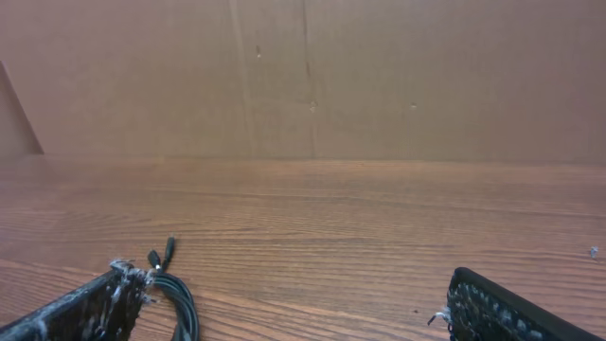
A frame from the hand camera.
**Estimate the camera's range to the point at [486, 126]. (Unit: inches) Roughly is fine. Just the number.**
22

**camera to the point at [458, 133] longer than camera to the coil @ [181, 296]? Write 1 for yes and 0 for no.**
1

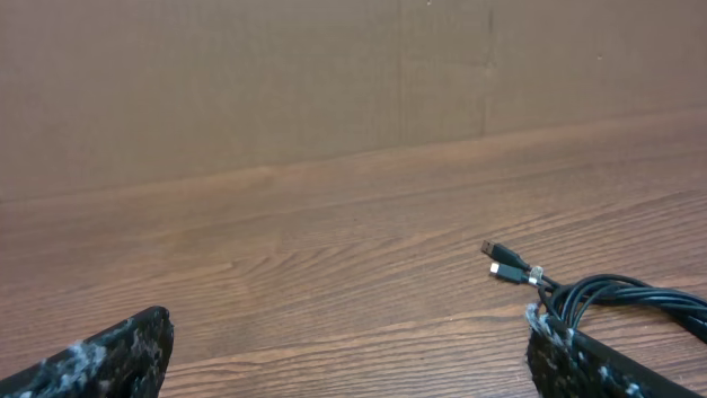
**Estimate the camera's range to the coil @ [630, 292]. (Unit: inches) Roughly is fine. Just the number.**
11

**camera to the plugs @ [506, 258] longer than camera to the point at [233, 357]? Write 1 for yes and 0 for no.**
1

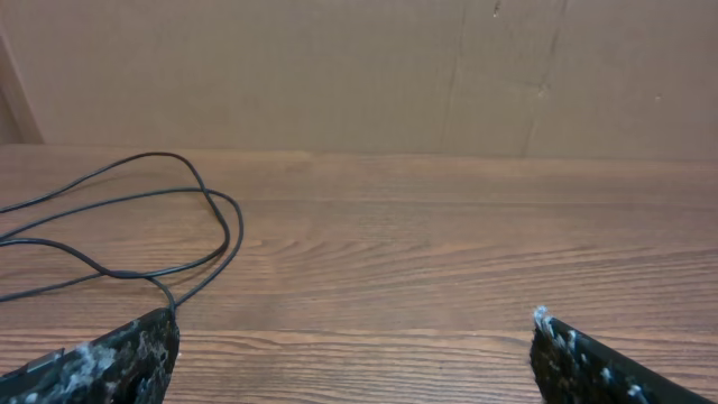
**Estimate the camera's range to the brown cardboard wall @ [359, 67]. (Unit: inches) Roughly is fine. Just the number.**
22

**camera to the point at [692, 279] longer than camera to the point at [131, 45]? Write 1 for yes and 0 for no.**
0

